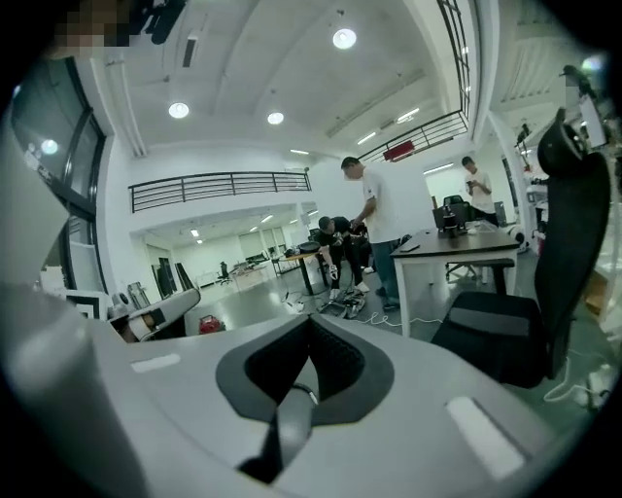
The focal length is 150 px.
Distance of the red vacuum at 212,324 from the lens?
126.4 centimeters.

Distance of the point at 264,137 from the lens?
466.0 centimeters.

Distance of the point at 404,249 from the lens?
98.4 centimeters.

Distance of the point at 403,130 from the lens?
528.3 centimeters.

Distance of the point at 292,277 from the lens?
403.8 centimeters.

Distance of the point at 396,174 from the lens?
333.7 centimeters.

